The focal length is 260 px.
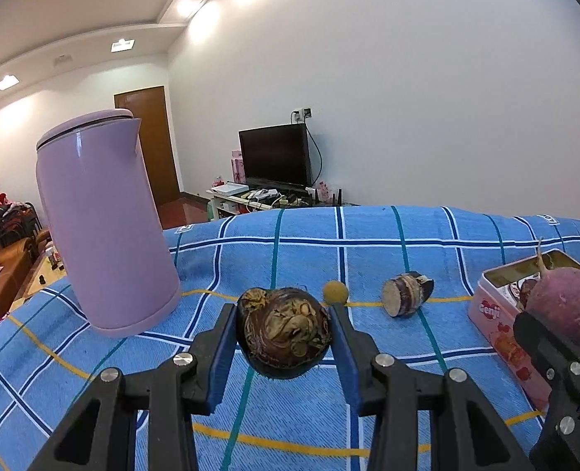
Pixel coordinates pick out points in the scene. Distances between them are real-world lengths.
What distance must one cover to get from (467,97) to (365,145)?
0.698 metres

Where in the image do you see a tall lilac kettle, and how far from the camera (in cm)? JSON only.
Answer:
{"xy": [106, 224], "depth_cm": 19.0}

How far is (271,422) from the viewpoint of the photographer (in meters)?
0.136

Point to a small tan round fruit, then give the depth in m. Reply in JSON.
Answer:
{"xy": [335, 291], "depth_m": 0.250}

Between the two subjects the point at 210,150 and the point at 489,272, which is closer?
the point at 489,272

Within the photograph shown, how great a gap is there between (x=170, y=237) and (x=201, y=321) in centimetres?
18.3

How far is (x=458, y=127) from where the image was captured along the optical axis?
3.158ft

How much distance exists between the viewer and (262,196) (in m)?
1.896

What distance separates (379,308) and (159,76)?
478.8cm

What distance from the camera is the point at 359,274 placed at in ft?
0.910

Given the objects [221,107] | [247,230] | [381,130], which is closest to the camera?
[247,230]

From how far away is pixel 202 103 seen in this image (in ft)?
9.039

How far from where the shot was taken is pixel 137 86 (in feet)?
10.338

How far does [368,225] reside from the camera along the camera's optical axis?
1.015 feet

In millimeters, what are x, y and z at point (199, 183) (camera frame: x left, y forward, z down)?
(1315, 3519, -773)

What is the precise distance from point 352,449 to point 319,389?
2.20 inches

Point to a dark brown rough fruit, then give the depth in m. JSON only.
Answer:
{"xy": [284, 334], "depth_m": 0.093}

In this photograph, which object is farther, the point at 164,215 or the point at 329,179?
the point at 164,215

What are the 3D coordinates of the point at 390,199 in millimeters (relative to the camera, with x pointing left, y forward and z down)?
(-589, 1416, -213)

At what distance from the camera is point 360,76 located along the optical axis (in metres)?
1.254
